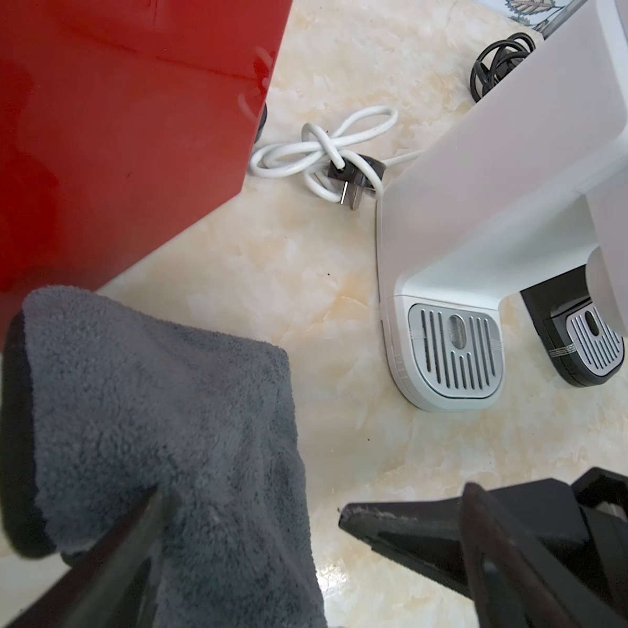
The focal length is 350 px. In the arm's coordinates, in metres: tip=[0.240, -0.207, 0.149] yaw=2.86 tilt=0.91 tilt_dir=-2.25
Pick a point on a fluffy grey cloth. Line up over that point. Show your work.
Fluffy grey cloth: at (108, 417)
Where the gripper would land: (216, 471)
Gap right in the picture ≈ -0.055 m
Gap up in the picture ≈ 0.022 m
Picture right, in the arm's axes = (cos(yaw), sin(yaw)) = (cos(2.86), sin(2.86)) = (-0.961, 0.278)
Picture up, in the arm's axes = (-sin(yaw), cos(yaw)) = (-0.278, -0.961)
Move = gap right × picture right + gap up × picture up = -0.055 × (-0.961, 0.278) + 0.022 × (-0.278, -0.961) = (0.047, -0.036) m
New position = tip + move = (0.240, -0.207) + (0.047, -0.036) = (0.287, -0.243) m
Distance to move = √(0.047² + (-0.036)²) = 0.059 m
Lined up to begin with (within 0.02 m)? 0.059 ≥ 0.02, so no
